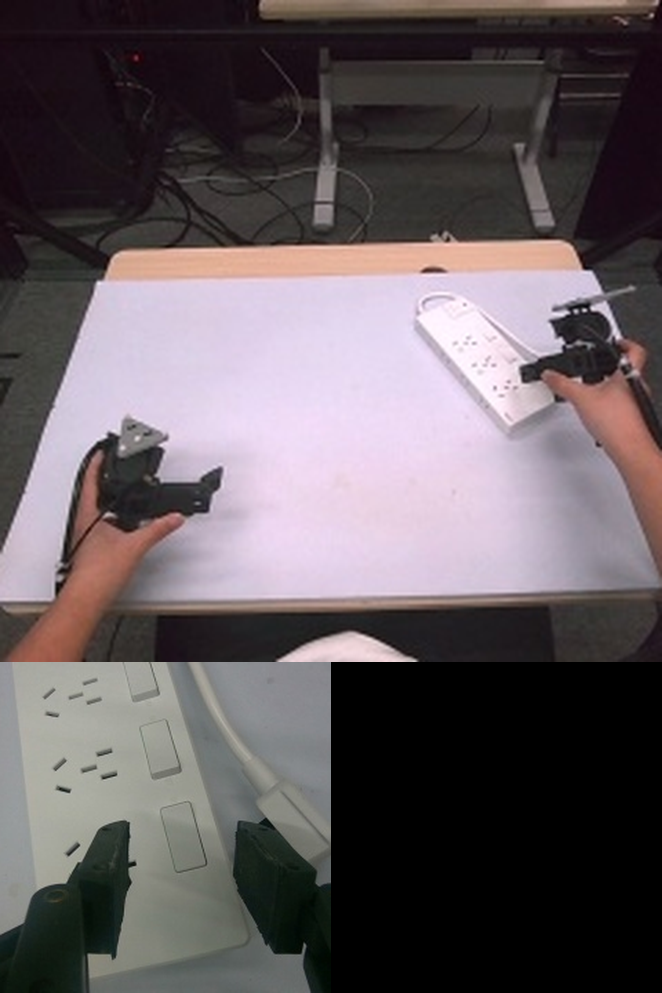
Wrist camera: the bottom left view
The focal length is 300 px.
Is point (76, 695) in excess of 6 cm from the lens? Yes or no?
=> Yes
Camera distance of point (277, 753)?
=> 16.3 cm
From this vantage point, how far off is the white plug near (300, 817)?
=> 11.8 cm
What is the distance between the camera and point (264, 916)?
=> 8.0 cm
